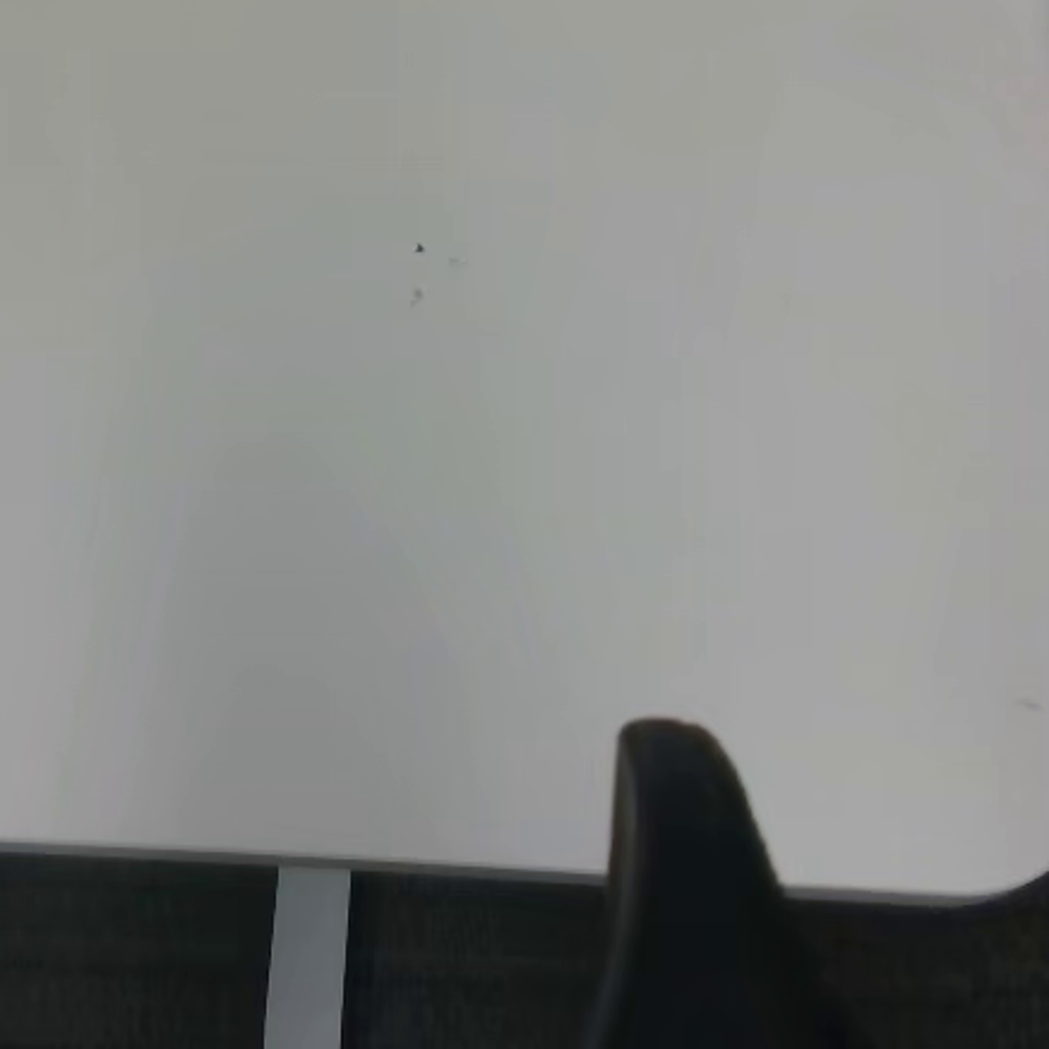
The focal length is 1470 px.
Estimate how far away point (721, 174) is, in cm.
57.4
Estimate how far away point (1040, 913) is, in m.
1.28
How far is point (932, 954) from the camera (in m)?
1.27
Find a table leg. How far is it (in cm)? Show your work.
Location: (313, 894)
Edge pixels: (271, 956), (343, 961)
Span in pixels = √((343 - 271)² + (961 - 956)²) = 72 px
True span ≈ 6.3 cm
Depth = focal length · true span / span in pixels = 1470 · 6.3 / 72 = 128.6 cm
